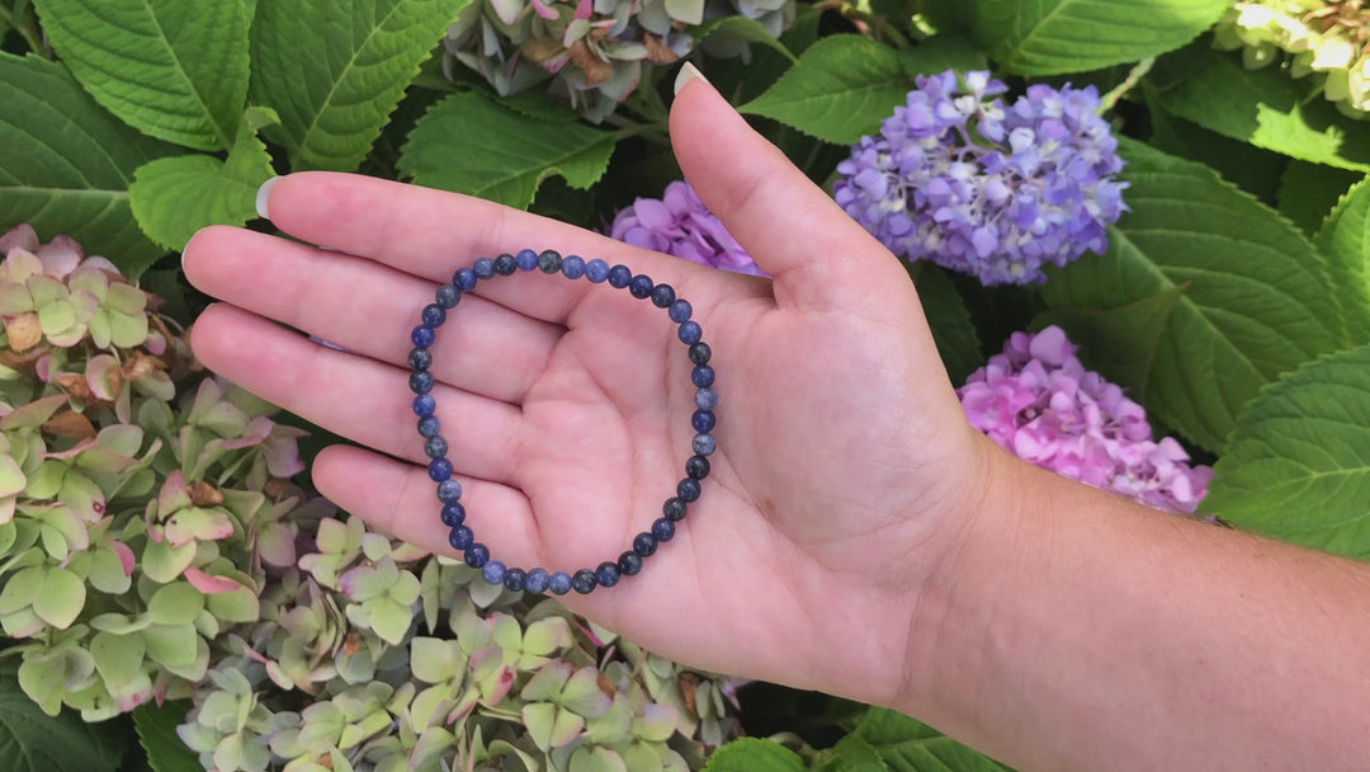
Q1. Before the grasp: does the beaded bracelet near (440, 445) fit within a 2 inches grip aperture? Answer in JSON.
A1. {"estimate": false}

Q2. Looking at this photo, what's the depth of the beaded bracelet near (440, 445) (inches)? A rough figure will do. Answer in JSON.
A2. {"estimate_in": 13}

